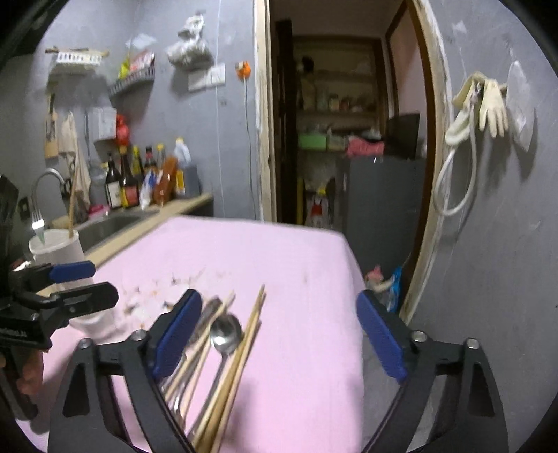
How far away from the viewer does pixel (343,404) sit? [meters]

roughly 0.134m

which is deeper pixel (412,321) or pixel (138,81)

pixel (412,321)

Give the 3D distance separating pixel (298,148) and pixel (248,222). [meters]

roughly 1.435m

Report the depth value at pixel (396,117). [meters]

roughly 1.127m

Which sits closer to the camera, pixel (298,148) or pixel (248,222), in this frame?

pixel (248,222)

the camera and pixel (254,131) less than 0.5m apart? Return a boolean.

false

